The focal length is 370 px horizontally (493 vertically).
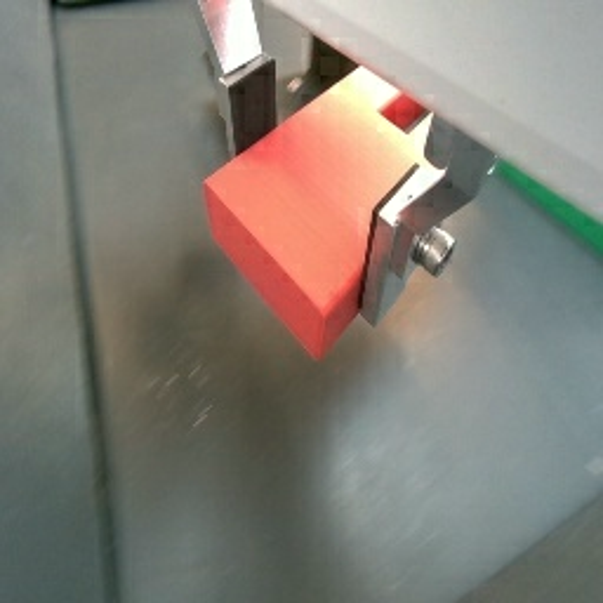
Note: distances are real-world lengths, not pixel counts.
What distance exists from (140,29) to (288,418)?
1.169 feet

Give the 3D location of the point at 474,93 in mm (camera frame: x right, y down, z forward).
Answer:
(31, -27, 63)

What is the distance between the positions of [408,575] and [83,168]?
29.9 cm

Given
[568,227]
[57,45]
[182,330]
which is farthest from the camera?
[57,45]

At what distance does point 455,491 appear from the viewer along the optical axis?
190 millimetres

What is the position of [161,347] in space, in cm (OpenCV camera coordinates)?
(-7.9, 2.0, 21.6)

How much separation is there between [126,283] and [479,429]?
224mm

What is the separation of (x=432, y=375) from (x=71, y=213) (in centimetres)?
25.8

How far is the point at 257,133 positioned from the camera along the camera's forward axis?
16.8cm

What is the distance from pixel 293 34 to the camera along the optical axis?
40.0 centimetres

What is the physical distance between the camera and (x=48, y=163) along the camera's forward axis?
25.4cm

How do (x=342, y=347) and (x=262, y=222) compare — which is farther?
(x=342, y=347)

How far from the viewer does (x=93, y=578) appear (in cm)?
14.9

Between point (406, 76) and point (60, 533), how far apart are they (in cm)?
17.5

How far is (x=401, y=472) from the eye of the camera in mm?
193

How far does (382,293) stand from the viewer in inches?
5.10

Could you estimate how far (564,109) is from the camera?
0.182 feet

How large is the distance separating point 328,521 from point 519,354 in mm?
147

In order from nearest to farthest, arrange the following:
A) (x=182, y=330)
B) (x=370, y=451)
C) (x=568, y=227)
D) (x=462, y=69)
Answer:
(x=462, y=69) < (x=370, y=451) < (x=182, y=330) < (x=568, y=227)

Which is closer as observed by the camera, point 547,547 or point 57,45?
point 547,547

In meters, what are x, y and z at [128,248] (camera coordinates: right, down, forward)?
(-0.113, -0.027, 0.249)

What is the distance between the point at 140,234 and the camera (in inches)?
10.03

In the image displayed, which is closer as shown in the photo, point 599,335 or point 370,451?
point 370,451
